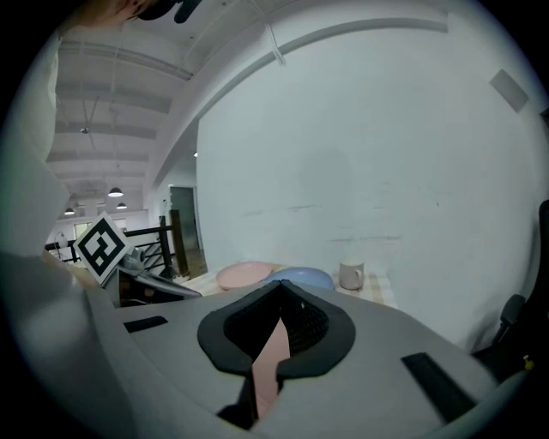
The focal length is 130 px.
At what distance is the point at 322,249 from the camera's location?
538 millimetres

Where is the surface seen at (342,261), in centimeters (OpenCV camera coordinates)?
(20.8, 14.6, 39.4)

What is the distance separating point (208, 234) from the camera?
3.427 feet

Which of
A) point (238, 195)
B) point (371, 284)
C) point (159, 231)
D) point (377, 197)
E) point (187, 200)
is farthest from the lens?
point (187, 200)

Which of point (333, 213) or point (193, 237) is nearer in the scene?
point (333, 213)

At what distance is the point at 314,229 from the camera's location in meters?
0.554

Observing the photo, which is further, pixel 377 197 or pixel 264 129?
pixel 264 129

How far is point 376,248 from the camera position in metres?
0.425

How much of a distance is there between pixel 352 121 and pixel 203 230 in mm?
1307

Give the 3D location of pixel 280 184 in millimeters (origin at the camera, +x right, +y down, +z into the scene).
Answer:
(4, -163, 623)

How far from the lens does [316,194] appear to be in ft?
1.758

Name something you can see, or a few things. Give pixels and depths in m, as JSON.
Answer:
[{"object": "small white mug", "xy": [350, 275], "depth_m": 0.358}]

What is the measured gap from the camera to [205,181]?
3.307ft

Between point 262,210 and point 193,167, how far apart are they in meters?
4.785

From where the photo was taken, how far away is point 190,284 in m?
0.486

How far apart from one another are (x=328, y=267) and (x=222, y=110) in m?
1.349

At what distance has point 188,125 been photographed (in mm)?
1115

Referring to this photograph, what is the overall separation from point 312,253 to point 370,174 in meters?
0.404
